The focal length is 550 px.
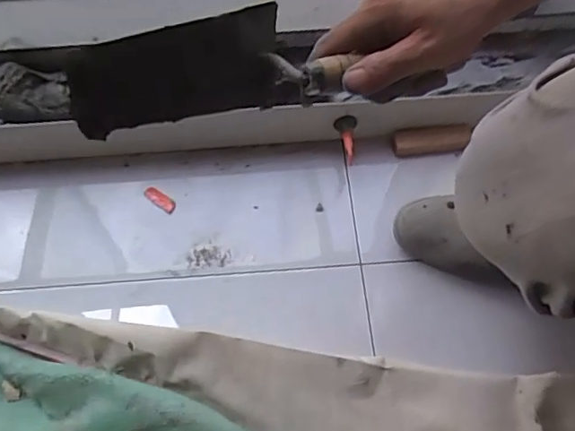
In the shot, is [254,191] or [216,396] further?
[254,191]

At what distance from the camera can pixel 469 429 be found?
61.8 cm

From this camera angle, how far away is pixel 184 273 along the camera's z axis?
718 millimetres

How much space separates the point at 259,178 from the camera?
2.613 ft

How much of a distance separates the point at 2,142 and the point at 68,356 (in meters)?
0.310

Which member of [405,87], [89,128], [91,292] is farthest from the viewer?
[91,292]

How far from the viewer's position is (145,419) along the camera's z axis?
0.581m

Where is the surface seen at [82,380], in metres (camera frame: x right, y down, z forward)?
(-0.231, 0.186, 0.598)

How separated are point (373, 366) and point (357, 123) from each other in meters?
0.335

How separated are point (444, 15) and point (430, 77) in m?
0.053

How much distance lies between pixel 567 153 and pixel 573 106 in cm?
2.5

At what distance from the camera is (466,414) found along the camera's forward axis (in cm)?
62.4

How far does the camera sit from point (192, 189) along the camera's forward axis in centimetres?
78.7

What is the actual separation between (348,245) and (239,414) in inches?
10.42

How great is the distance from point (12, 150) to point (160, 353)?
14.45 inches

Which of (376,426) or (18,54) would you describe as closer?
(376,426)

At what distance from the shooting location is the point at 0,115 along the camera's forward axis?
0.713 meters

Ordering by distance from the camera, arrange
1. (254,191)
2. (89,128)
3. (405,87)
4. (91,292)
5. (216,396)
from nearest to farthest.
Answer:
(89,128), (405,87), (216,396), (91,292), (254,191)

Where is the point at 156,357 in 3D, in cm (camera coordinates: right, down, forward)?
(-15.0, 16.3, 61.5)

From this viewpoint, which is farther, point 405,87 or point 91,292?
point 91,292

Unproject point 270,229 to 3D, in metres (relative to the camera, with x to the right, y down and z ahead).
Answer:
(-0.024, 0.020, 0.745)

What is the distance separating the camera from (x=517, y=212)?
0.936 feet

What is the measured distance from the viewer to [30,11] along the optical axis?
781 mm
